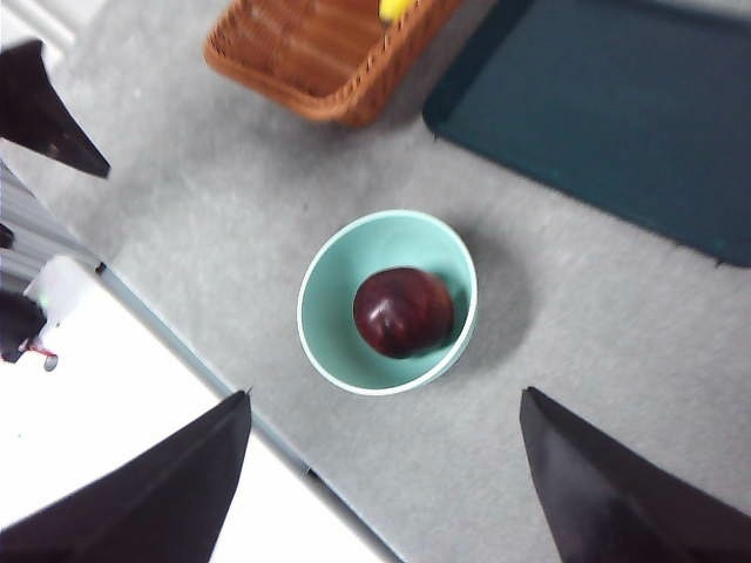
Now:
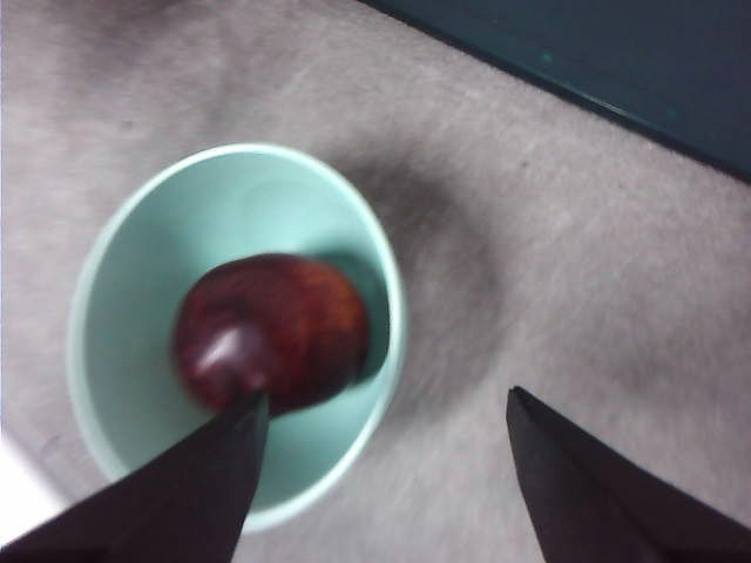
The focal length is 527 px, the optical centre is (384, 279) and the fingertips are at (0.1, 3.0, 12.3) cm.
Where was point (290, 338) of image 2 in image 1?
[417, 304]
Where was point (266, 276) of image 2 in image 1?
[405, 274]
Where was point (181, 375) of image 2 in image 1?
[357, 324]
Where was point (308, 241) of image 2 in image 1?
[418, 266]
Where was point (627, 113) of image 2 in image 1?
[600, 201]
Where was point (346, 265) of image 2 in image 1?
[441, 279]
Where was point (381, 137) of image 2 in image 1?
[461, 214]
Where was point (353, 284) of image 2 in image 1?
[446, 288]
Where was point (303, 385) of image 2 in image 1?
[422, 328]
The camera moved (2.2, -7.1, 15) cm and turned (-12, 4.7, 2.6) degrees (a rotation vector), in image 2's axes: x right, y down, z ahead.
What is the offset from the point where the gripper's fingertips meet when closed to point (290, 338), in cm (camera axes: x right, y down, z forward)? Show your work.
In image 1: (417, 304)
Lens distortion: small
With the camera's turn undone = (417, 304) rotated by (12, -4.7, -2.6) degrees = (372, 192)
Parallax in y = 192 - 338 = -146 px
Pixels from centre = 192 - 279 = -87 px
Depth = (focal length * move down - pixels from centre * move ahead) / parallax = (527 * (-7.1) - (-87) * 15) / (-146) = (-3741.7 - (-1305)) / (-146) = -2436.7 / (-146) = 16.7 cm
Right of the camera = (x - centre x) * depth / focal length = (290 - 384) * 16.7 / 527 = -3.0 cm
Down from the camera = (y - centre y) * depth / focal length = (338 - 279) * 16.7 / 527 = 1.9 cm
From the fingertips = (right, down, depth) - fingertips = (-3.0, 1.9, 16.7) - (0.1, 3.0, 12.3) = (-3.1, -1.1, 4.4) cm
Between the fingers? no
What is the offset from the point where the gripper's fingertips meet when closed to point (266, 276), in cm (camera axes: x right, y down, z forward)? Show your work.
In image 1: (405, 274)
Lens distortion: small
With the camera's turn undone = (405, 274) rotated by (12, -4.7, -2.6) degrees = (359, 162)
Parallax in y = 162 - 276 = -114 px
Pixels from centre = 162 - 279 = -117 px
Depth = (focal length * move down - pixels from centre * move ahead) / parallax = (527 * (-7.1) - (-117) * 15) / (-114) = (-3741.7 - (-1755)) / (-114) = -1986.7 / (-114) = 17.4 cm
Right of the camera = (x - centre x) * depth / focal length = (266 - 384) * 17.4 / 527 = -3.9 cm
Down from the camera = (y - centre y) * depth / focal length = (276 - 279) * 17.4 / 527 = -0.1 cm
From the fingertips = (right, down, depth) - fingertips = (-3.9, -0.1, 17.4) - (0.1, 3.0, 12.3) = (-4.0, -3.1, 5.1) cm
Between the fingers? no
